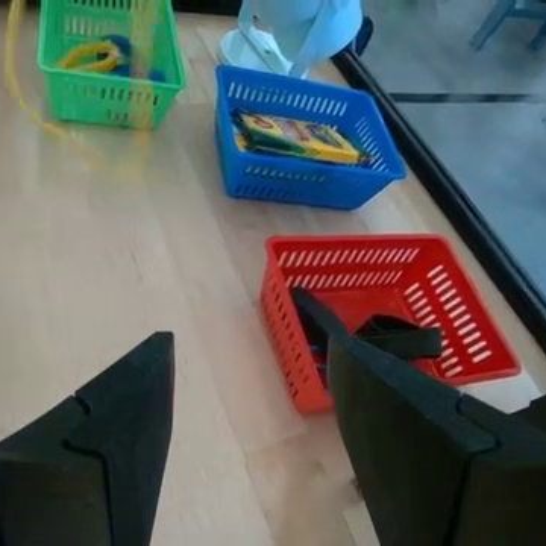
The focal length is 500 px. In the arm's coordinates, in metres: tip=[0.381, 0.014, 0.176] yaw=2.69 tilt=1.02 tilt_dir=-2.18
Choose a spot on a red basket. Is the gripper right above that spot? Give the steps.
Red basket: at (396, 311)
Spot straight below the gripper: (142, 519)
Gap right in the image ≈ 0.187 m
Gap up in the image ≈ 0.157 m
Image right, in the arm's axes = (cos(yaw), sin(yaw)) = (cos(2.69), sin(2.69)) = (-0.900, 0.436)
Image up, in the arm's axes = (-sin(yaw), cos(yaw)) = (-0.436, -0.900)
Move = gap right × image right + gap up × image up = 0.187 × (-0.900, 0.436) + 0.157 × (-0.436, -0.900) = (-0.237, -0.060) m
Target = tip + move = (0.381, 0.014) + (-0.237, -0.060) = (0.144, -0.046) m
Distance to move = √((-0.237)² + (-0.060)²) = 0.244 m
Lined up (within 0.02 m)? 0.244 ≥ 0.02, so no
